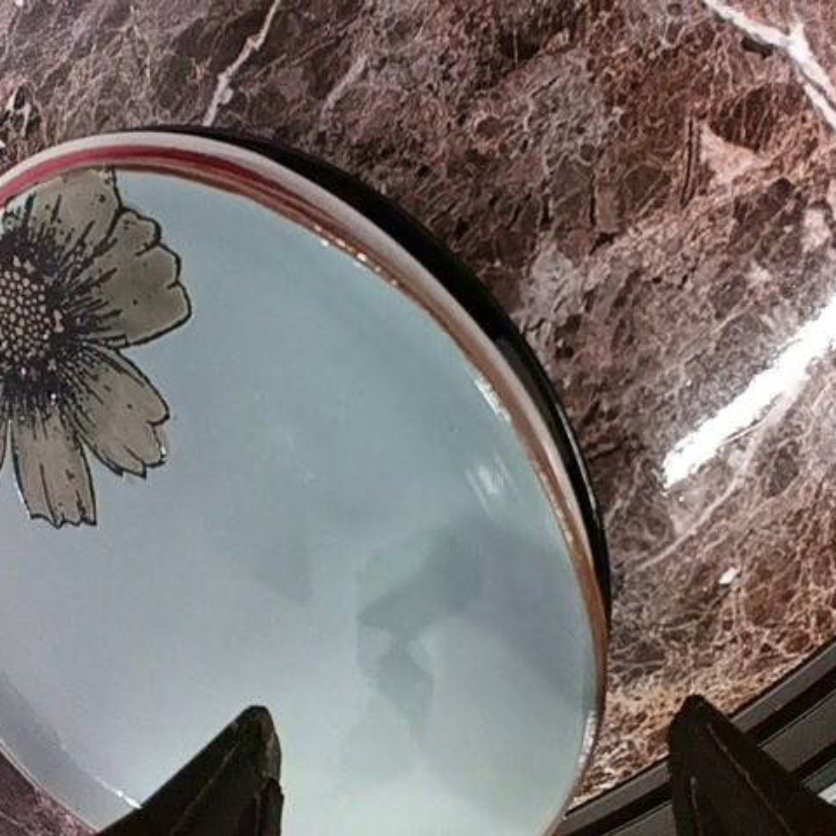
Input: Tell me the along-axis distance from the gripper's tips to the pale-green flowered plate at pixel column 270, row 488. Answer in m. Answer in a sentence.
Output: For the fingertips to be even with the pale-green flowered plate at pixel column 270, row 488, the arm must advance 0.037 metres.
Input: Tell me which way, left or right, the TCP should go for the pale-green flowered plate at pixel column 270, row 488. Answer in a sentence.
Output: The pale-green flowered plate at pixel column 270, row 488 lies to the gripper's left.
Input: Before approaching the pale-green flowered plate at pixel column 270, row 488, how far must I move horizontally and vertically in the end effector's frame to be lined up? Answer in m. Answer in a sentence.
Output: In the gripper's own frame, pointing the fingers straight at the pale-green flowered plate at pixel column 270, row 488 calls for a shift of 0.041 metres left and 0.028 metres up.
